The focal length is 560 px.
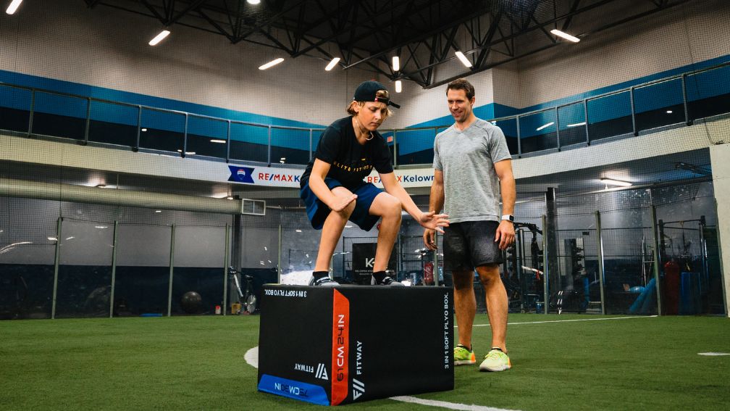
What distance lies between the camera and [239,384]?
95.3 inches

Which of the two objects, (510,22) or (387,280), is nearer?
(387,280)

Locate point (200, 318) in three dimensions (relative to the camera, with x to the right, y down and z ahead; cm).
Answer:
(-295, 202, 998)

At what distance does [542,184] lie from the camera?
43.3 feet

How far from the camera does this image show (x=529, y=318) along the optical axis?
8.65 meters

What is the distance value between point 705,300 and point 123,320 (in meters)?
9.63

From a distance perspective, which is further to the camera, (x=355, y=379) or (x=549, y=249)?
(x=549, y=249)

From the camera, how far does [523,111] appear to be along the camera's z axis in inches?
640

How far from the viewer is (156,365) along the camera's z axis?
3.09 meters

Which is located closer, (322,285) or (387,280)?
(322,285)

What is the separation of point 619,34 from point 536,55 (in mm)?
2450

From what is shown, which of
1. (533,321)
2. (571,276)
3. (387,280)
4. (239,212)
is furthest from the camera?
(239,212)

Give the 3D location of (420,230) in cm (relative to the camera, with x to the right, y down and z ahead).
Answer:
(147, 65, 1484)

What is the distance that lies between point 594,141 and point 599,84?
4046 mm

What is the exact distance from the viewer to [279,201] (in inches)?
575

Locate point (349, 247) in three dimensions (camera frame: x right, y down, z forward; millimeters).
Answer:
(-406, 1095, 14547)

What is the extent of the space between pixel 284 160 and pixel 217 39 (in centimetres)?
567

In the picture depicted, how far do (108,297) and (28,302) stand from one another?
140cm

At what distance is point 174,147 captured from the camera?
12.0 m

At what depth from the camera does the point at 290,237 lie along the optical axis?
44.2 ft

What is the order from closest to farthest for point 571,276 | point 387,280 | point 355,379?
point 355,379 → point 387,280 → point 571,276

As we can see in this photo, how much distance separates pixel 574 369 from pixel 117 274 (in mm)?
12791

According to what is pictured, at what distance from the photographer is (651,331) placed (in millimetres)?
5387
